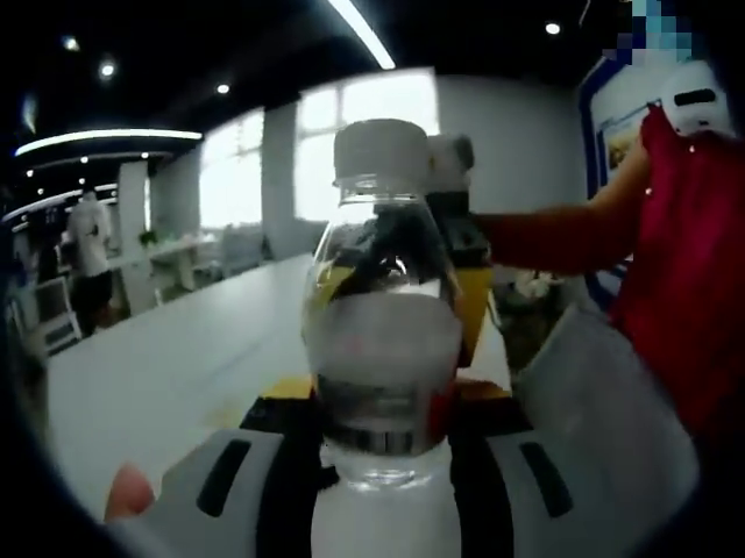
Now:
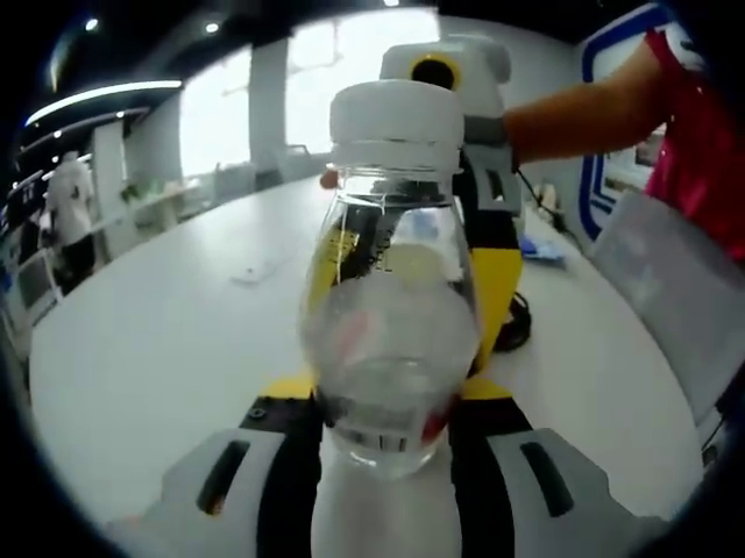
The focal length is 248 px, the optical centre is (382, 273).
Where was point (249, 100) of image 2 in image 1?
[262, 160]
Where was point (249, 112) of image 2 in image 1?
[262, 172]
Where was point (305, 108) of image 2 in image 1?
[312, 173]
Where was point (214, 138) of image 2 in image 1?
[231, 194]
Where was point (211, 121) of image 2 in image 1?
[228, 177]
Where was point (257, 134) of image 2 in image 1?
[269, 195]
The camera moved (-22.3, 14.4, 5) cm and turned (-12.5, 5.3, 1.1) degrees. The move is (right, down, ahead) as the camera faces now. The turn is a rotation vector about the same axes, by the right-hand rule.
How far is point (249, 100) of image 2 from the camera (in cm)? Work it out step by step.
Same point in image 1: (262, 160)
Lens distortion: too large to triangulate
Depth ≈ 226.7 cm
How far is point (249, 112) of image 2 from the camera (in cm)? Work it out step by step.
Same point in image 1: (262, 172)
Lens distortion: too large to triangulate
Depth ≈ 234.7 cm
